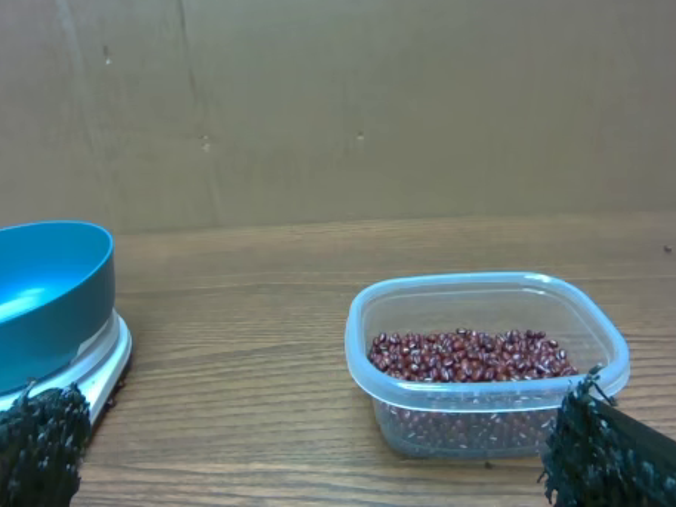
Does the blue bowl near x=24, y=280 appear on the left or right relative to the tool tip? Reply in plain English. It's left for the blue bowl.
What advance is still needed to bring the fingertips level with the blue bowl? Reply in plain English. About 28.8 cm along the axis.
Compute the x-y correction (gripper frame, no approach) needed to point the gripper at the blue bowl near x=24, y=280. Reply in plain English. Go 26.2 cm to the left and 13.3 cm down.
